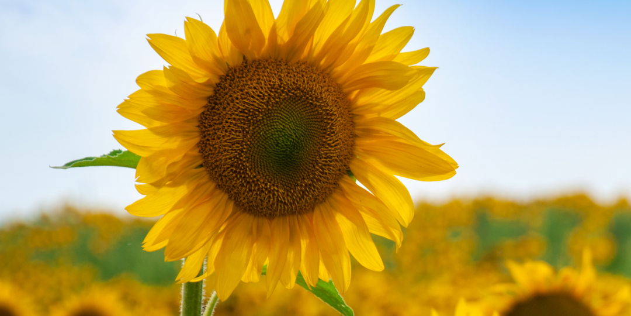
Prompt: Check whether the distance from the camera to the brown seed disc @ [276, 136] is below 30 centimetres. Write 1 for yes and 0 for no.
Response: 0

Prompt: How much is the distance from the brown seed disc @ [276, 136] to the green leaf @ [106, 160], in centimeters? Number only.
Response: 13.2

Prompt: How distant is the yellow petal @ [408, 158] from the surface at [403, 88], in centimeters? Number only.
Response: 5.7

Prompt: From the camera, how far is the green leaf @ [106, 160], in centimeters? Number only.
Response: 47.4

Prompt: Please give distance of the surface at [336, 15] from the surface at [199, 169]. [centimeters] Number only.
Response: 16.0

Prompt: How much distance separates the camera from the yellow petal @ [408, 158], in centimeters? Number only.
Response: 52.0

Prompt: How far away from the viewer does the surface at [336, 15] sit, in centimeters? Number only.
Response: 49.6

